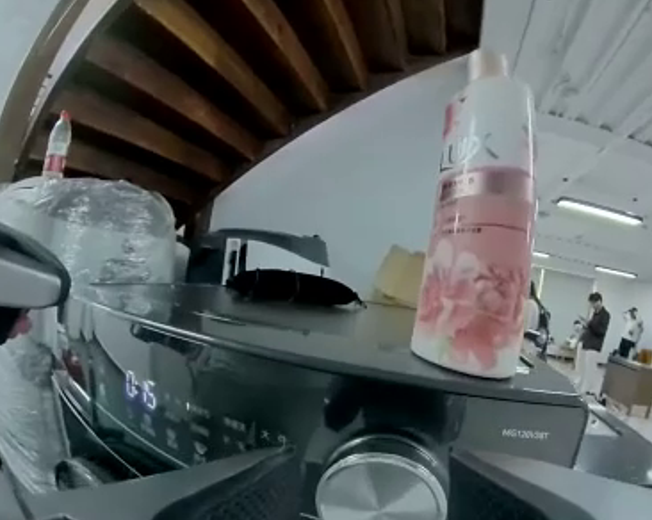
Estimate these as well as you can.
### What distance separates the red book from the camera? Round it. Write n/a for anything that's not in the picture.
n/a

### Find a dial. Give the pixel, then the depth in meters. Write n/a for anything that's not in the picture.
(382, 494), 0.1 metres

